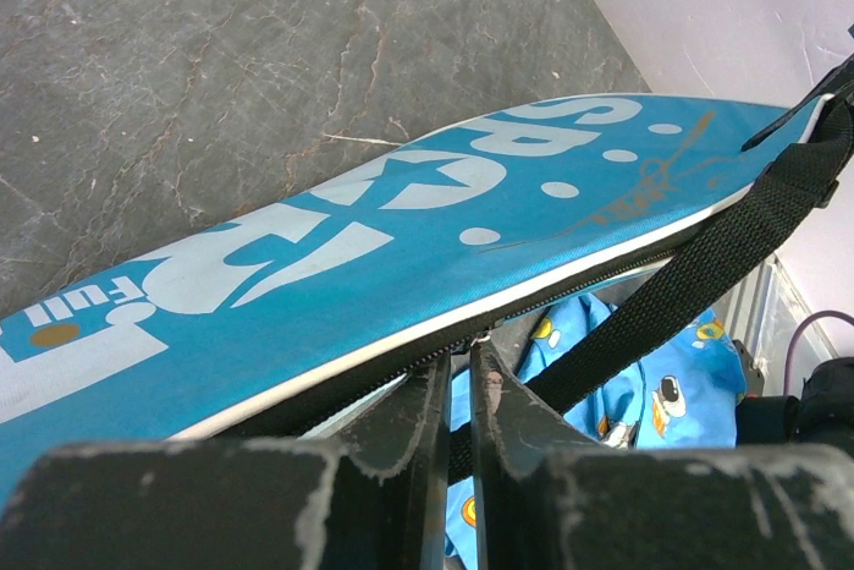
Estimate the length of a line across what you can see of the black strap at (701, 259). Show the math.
True size ≈ 1.7 cm
Endpoints: (687, 244), (728, 289)
Apparent size = √((728 - 687)² + (289 - 244)²) = 61 px
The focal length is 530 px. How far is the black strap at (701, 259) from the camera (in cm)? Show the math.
Distance from the camera = focal length · true size / apparent size = 530 · 1.7 / 61 = 14.8 cm
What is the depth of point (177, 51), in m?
0.28
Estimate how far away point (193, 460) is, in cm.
3.3
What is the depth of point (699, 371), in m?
0.51
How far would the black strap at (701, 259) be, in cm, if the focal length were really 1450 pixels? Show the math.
Distance from the camera = focal length · true size / apparent size = 1450 · 1.7 / 61 = 40.4 cm
